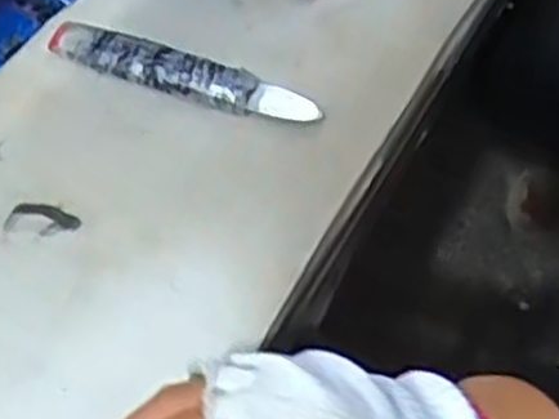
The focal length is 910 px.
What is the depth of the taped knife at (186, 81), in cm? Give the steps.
Edge pixels: (53, 34), (322, 119)
True size across the line of sight ~ 16.7 cm
Apparent size = sqrt((322 - 53)**2 + (119 - 34)**2) = 282 px
Distance = focal length * true size / apparent size = 910 * 16.7 / 282 = 53.9 cm
